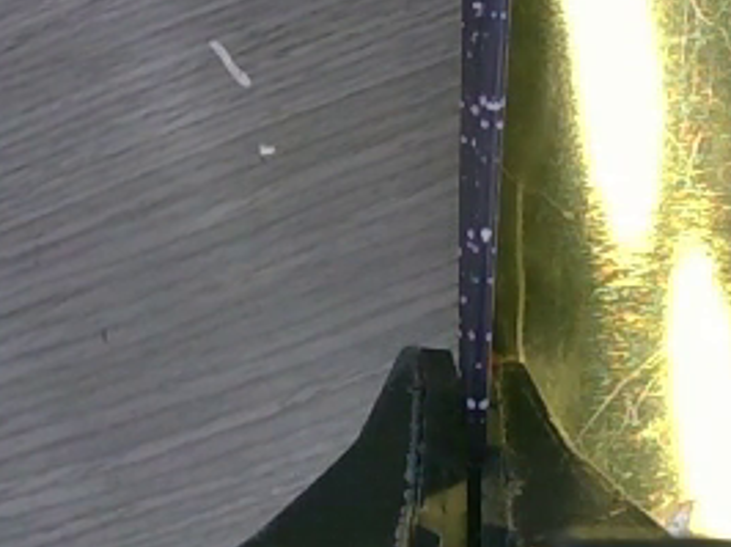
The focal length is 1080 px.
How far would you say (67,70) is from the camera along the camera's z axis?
21.7cm

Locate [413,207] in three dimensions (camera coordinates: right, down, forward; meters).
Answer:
(0.010, -0.013, 0.208)

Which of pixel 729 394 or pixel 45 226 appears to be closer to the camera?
pixel 729 394

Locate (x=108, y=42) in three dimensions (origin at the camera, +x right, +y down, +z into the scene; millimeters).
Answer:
(-49, -45, 215)

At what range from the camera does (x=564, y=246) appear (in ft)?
0.604

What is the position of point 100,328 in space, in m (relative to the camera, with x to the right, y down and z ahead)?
(-0.052, 0.011, 0.224)

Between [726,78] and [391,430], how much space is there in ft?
0.332

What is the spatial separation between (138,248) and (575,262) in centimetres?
8.8

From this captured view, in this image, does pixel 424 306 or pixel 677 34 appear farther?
pixel 424 306

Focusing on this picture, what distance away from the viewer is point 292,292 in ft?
0.707

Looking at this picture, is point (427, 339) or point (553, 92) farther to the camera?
point (427, 339)

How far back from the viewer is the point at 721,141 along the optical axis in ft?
0.590

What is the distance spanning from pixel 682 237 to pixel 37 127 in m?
0.127

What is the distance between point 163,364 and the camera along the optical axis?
222 mm

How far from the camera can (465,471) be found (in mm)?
109

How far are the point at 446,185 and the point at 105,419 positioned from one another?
0.276 ft

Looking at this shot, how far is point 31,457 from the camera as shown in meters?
0.231

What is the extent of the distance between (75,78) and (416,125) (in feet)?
0.221

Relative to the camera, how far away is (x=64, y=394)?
22.7 centimetres

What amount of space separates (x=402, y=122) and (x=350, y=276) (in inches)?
1.24

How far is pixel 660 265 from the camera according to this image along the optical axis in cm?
18.3
